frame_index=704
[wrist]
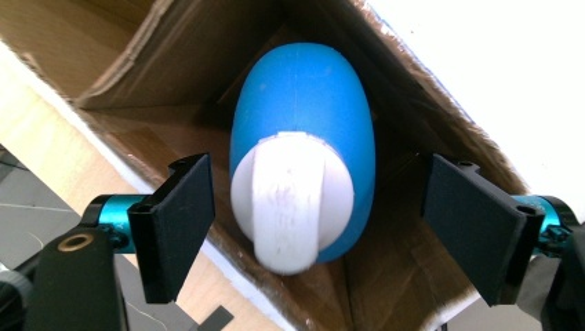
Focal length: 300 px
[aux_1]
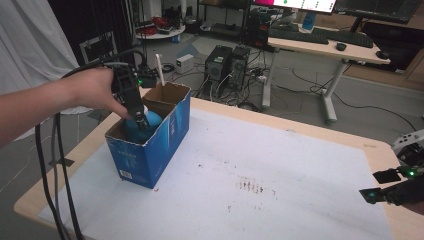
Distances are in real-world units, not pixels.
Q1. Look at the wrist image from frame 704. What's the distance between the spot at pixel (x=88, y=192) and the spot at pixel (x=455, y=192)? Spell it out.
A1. Thirty-six centimetres.

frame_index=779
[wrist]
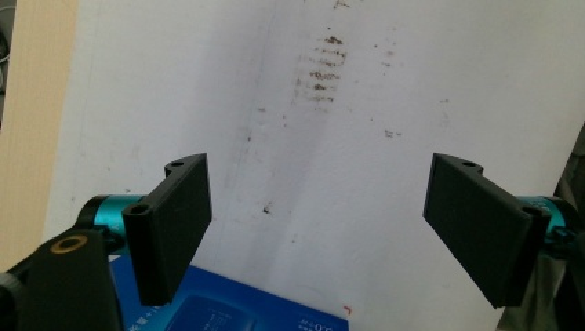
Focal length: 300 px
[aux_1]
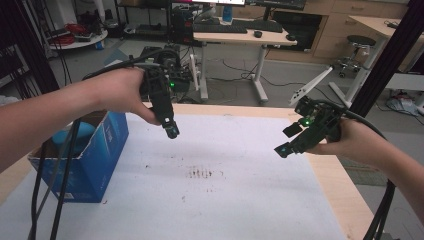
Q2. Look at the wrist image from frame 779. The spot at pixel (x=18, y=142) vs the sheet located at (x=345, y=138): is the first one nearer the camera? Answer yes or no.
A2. No.

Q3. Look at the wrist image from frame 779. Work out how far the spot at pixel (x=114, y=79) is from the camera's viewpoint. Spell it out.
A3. Thirty-one centimetres.

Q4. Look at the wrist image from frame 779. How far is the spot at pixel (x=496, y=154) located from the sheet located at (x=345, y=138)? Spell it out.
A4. Fourteen centimetres.

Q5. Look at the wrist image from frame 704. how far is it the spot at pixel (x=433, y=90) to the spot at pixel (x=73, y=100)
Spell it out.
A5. Thirteen centimetres.

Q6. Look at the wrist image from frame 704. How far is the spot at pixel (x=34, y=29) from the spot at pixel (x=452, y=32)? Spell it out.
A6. Twenty-seven centimetres.

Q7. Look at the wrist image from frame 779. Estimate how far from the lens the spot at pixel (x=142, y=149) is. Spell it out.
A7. Thirty-two centimetres.

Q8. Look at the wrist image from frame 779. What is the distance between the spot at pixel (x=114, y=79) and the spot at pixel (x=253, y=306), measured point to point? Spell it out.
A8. Twenty-seven centimetres.

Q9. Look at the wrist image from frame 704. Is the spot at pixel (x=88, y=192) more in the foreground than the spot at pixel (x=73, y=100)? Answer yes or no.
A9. No.

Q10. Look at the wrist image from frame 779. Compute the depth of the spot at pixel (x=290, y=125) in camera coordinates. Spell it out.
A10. Thirty centimetres.

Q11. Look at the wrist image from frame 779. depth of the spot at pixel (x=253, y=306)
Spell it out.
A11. Twenty-nine centimetres.

